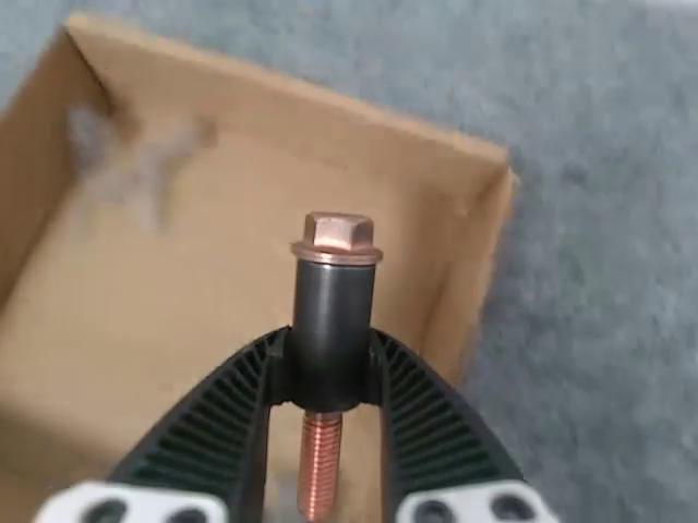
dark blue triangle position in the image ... No dark blue triangle in this image
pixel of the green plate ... No green plate in this image
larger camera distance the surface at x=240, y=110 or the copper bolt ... The surface at x=240, y=110
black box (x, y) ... No black box in this image
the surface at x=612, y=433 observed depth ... 7.1 in
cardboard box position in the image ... x=165, y=283
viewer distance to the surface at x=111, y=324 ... 7.9 in
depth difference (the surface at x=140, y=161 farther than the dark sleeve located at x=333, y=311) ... 3.9 in
